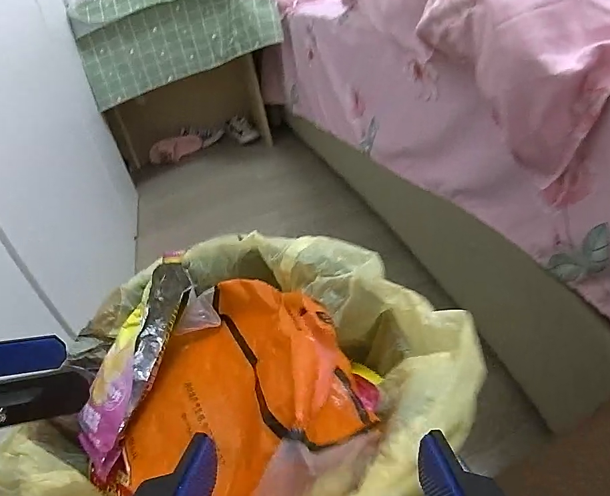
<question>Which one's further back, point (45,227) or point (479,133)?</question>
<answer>point (45,227)</answer>
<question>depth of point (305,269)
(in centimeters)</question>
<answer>23.4 cm</answer>
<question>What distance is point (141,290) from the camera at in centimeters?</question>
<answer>26.1 cm</answer>
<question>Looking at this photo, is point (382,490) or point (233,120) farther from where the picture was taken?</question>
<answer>point (233,120)</answer>
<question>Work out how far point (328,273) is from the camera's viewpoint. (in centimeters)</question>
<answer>22.7 cm</answer>
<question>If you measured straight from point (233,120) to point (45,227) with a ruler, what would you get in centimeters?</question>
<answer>127.7 cm</answer>
